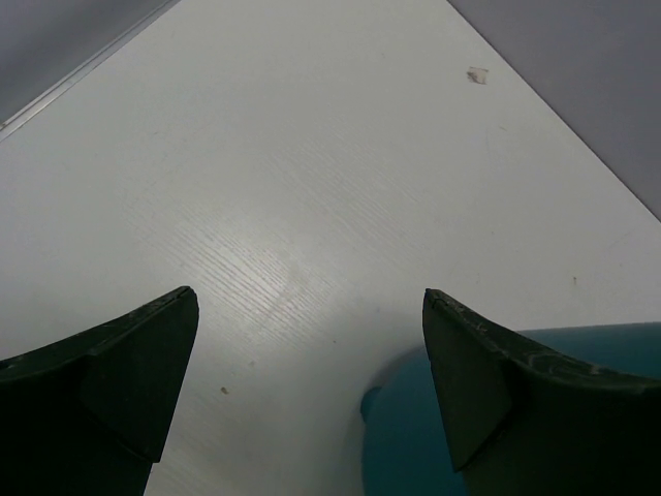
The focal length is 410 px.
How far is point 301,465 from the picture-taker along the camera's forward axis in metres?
0.330

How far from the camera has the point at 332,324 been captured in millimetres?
360

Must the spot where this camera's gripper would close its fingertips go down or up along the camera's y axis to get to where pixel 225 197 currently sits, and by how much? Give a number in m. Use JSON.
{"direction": "up", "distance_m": 0.063}

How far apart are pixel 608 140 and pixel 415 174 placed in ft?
0.902

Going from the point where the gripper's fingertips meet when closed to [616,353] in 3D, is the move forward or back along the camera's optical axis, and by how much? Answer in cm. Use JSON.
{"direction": "forward", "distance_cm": 2.3}

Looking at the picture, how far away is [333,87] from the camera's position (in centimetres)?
40.6

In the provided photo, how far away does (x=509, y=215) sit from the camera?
1.484ft

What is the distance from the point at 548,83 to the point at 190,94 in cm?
41.7

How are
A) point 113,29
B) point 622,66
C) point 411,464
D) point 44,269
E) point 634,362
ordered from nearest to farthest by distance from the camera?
point 634,362 → point 411,464 → point 44,269 → point 113,29 → point 622,66

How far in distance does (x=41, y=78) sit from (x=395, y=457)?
1.280 ft

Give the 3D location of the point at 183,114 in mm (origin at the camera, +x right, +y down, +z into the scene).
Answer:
(-121, -120, 351)

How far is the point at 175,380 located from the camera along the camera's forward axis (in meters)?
0.128

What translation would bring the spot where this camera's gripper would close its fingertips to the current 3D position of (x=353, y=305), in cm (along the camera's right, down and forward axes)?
(3.4, 3.2, 22.1)

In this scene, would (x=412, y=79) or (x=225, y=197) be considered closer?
(x=225, y=197)

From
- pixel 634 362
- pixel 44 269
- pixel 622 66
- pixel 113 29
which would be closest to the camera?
pixel 634 362

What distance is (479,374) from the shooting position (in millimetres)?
93

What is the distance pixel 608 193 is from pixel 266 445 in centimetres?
50.8

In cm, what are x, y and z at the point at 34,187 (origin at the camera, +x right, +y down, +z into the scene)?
(-21.8, -4.9, 30.3)

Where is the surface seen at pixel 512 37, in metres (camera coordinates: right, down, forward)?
(0.223, -0.251, 0.470)

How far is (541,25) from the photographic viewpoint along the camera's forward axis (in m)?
0.443

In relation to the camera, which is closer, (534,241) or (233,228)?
(233,228)

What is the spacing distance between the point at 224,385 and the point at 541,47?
49.4 centimetres

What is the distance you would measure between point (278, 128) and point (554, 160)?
0.343 m

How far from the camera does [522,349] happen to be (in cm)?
8.7

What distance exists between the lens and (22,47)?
0.308m

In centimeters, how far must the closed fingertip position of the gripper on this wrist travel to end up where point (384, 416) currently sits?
19.2

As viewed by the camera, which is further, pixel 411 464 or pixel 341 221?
pixel 341 221
